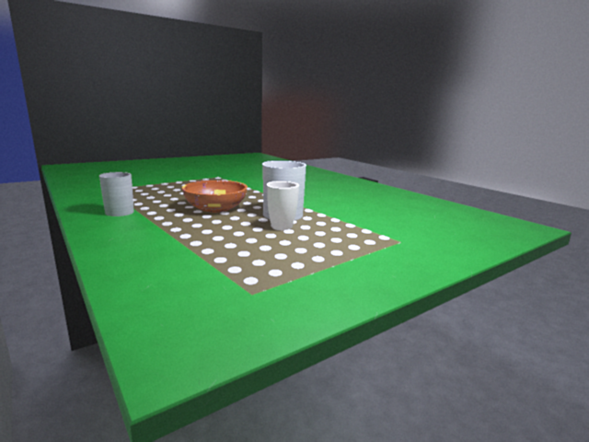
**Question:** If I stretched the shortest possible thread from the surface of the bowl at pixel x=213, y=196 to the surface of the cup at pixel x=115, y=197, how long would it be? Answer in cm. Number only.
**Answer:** 10.3

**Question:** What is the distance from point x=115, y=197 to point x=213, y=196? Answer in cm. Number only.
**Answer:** 20.0

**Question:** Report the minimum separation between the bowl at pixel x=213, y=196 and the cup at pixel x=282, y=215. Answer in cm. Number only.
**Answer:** 9.4

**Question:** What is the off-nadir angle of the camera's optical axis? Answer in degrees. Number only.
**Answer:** 72

